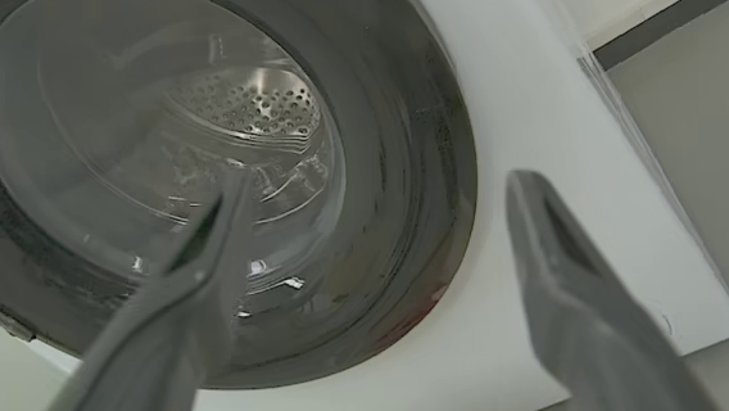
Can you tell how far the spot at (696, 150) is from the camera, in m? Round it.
Around 0.82 m.

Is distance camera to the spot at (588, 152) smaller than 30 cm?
no

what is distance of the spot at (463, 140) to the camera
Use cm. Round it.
About 43 cm from the camera.

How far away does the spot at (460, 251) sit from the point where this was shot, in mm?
486 mm from the camera.

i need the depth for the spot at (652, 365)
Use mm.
Depth: 75 mm.

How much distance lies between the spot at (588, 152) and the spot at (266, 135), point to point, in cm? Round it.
Somewhere around 27 cm.

